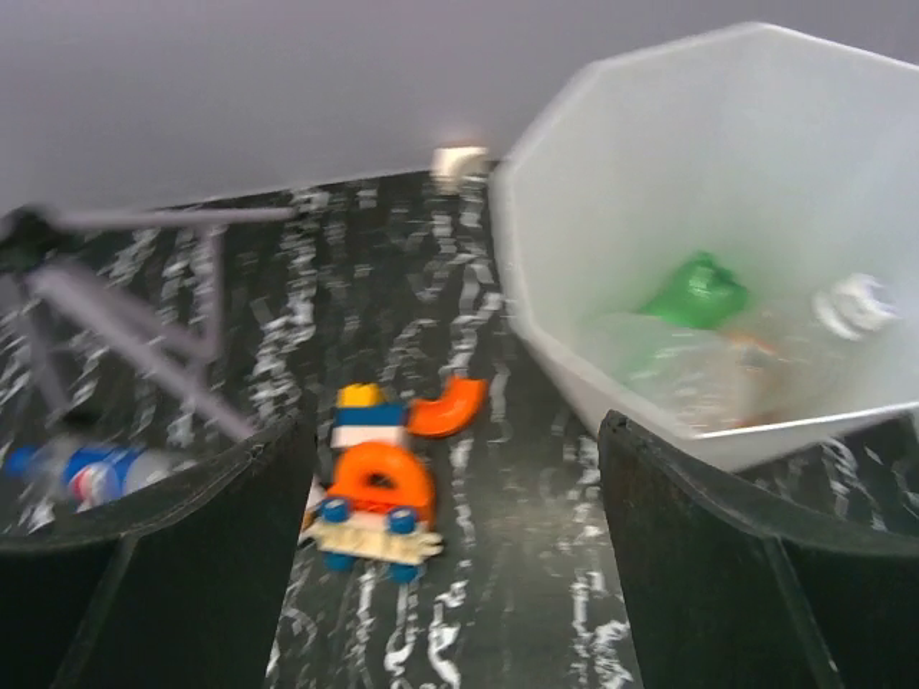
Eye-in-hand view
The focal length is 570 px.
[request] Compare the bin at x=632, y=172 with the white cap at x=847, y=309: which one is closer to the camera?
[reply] white cap
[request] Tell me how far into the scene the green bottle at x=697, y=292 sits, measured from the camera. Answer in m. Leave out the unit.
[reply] 0.426
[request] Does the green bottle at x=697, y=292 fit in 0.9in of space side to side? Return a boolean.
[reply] false
